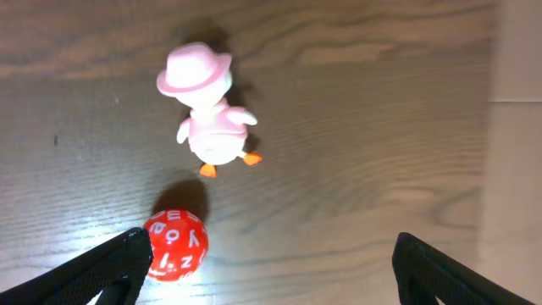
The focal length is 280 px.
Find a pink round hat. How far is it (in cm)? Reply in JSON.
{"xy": [196, 68], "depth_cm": 21.2}
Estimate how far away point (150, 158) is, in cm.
26.3
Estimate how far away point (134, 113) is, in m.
0.252
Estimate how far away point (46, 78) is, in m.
0.229
